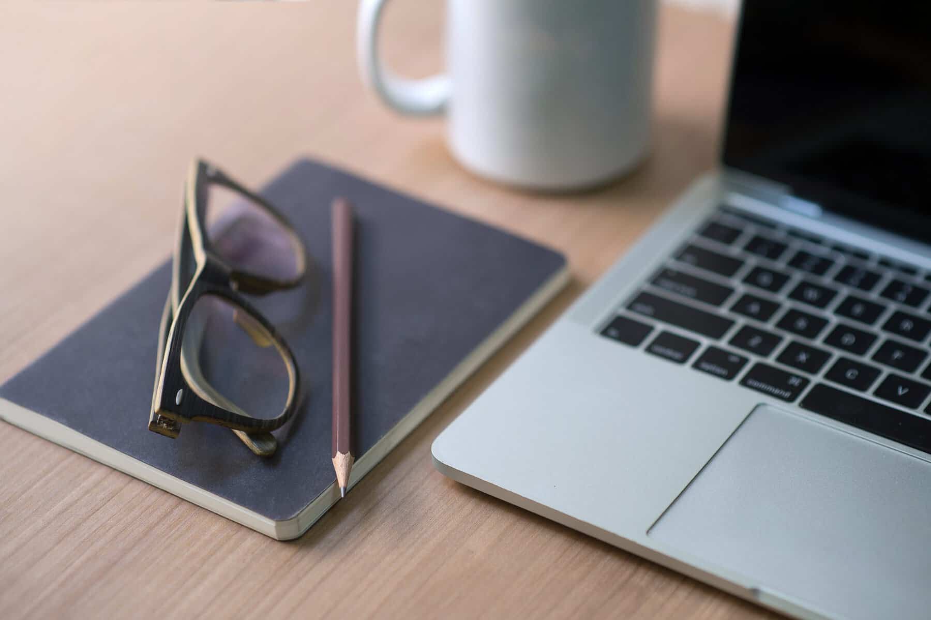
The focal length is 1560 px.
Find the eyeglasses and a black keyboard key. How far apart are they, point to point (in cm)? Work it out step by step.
Eyeglasses: pixel (224, 309), depth ≈ 55.7 cm
Black keyboard key: pixel (680, 314), depth ≈ 56.8 cm
Difference in the image plane ≈ 16.5 cm
Depth difference = 56.8 - 55.7 = 1.1 cm
Straight-line distance = √(difference in the image plane² + depth difference²) = √(16.5² + 1.1²) = 16.5 cm
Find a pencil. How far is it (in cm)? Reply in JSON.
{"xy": [341, 341], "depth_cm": 55.1}
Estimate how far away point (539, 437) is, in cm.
52.0
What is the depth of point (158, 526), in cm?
50.6
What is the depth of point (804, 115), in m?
0.608
